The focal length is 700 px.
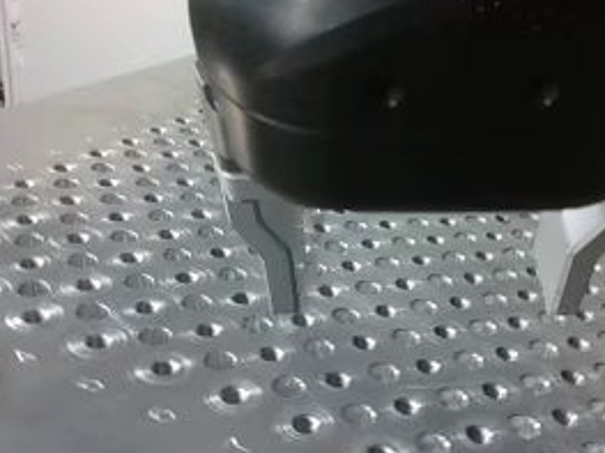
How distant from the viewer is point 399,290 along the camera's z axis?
0.23 meters

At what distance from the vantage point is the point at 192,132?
1.114 ft

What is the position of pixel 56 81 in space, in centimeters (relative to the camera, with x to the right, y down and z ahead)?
(-53.7, -31.7, 162.8)

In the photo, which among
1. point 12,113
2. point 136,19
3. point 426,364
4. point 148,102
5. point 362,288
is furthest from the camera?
point 136,19

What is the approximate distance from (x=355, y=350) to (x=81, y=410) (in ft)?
0.24

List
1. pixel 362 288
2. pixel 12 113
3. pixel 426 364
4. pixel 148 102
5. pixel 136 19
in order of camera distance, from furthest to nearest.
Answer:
pixel 136 19 > pixel 148 102 > pixel 12 113 > pixel 362 288 > pixel 426 364

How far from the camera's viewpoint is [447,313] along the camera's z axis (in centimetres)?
22.2

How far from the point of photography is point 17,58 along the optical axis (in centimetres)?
165.2

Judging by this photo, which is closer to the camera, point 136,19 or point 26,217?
point 26,217

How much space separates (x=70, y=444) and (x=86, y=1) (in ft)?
4.89

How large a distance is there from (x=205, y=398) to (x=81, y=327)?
43 millimetres

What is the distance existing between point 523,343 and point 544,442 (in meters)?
0.04

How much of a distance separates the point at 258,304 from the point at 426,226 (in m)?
0.09

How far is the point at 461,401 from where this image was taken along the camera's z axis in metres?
0.18

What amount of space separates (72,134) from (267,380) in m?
0.18

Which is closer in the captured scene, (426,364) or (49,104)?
(426,364)

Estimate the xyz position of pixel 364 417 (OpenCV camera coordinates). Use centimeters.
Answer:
(1.6, 4.8, 17.4)

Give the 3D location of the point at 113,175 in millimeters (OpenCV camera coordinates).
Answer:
(-73, -19, 282)

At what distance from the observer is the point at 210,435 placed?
16.3 cm

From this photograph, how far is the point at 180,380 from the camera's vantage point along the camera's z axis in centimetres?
17.9

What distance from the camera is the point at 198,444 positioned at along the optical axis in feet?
0.53

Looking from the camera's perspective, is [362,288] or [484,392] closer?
[484,392]

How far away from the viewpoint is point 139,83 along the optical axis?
38.9 cm
